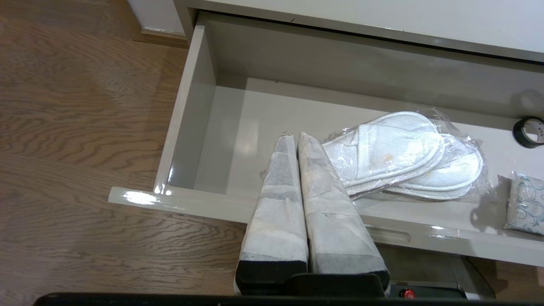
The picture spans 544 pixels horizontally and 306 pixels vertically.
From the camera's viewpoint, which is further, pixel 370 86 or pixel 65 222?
pixel 65 222

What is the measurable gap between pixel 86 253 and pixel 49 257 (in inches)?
4.69

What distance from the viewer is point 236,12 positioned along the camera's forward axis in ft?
1.31

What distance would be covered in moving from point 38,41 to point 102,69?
0.29m

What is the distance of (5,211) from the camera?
0.92 m

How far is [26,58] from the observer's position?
1.06 m

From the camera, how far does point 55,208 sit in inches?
36.16

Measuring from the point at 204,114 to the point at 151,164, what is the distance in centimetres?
52.5

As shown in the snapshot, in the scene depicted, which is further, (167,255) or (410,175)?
(167,255)

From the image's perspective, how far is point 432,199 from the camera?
1.713 ft

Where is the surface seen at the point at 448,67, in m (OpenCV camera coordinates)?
(0.288, -0.146, 0.449)

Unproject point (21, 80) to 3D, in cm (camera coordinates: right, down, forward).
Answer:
(-95.0, -28.7, 103.3)

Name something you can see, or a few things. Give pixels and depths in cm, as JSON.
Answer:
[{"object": "slippers", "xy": [400, 153], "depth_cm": 47.9}]

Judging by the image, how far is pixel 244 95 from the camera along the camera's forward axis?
590mm

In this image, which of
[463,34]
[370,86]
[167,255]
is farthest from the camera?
[167,255]

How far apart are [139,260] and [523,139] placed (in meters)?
1.06

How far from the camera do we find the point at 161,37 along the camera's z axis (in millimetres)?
1068

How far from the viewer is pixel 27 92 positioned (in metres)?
1.02
